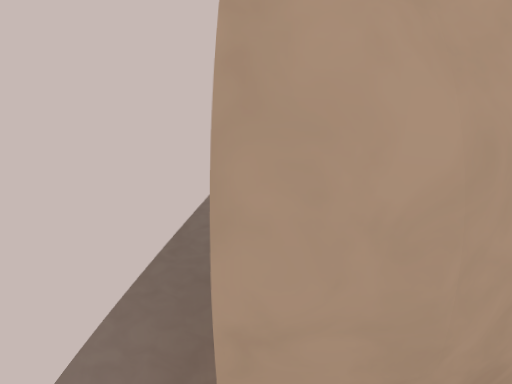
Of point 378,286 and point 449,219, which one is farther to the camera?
point 378,286

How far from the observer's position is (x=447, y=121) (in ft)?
1.682

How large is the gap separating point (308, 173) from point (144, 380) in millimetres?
2256

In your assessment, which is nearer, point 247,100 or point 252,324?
point 247,100

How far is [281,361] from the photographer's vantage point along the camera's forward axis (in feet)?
2.521

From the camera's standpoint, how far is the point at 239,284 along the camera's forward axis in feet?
2.254

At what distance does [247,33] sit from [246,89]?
5.09 inches

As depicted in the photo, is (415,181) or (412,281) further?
(412,281)

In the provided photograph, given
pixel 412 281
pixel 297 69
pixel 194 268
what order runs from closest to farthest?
pixel 297 69
pixel 412 281
pixel 194 268

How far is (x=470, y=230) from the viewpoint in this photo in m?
0.580

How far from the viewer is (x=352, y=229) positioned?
2.010ft

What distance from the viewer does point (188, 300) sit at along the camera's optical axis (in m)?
2.857

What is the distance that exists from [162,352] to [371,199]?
2.382m

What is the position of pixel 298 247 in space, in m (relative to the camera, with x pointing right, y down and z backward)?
(0.104, 0.136, -0.639)

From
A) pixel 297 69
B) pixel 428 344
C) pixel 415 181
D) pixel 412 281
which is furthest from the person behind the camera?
pixel 428 344

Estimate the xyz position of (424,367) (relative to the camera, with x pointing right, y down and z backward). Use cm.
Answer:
(67.2, 70.0, -74.8)

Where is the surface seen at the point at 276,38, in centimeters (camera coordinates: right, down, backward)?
(4.4, -33.1, -50.8)

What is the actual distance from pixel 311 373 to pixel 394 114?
0.865 metres

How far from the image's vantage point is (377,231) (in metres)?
0.608

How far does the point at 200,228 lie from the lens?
188.49 inches

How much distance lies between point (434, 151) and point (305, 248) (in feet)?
1.319

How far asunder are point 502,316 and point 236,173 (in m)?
1.174

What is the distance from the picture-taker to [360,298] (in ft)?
2.191
